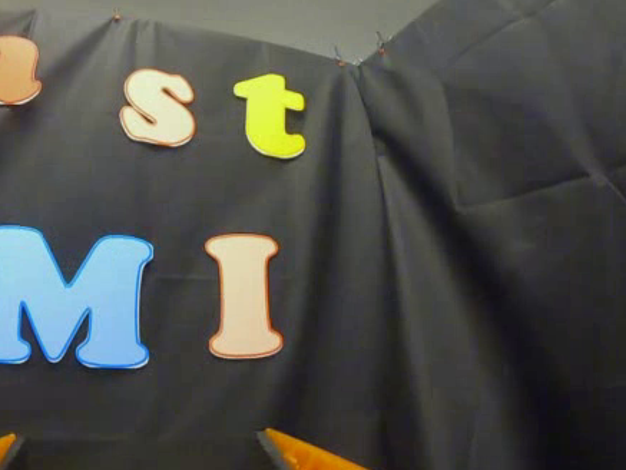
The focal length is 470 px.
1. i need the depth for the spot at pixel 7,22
88.0 centimetres.
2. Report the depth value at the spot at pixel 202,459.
85.2 centimetres.
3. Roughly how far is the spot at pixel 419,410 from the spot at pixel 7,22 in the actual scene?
142.3 centimetres.
